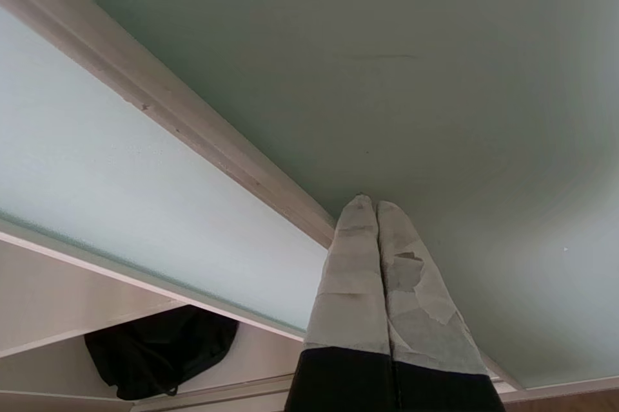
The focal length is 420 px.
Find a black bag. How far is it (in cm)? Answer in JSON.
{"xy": [156, 349], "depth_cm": 91.4}
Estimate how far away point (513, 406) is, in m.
0.75
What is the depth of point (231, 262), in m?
0.25
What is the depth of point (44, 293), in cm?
57.6
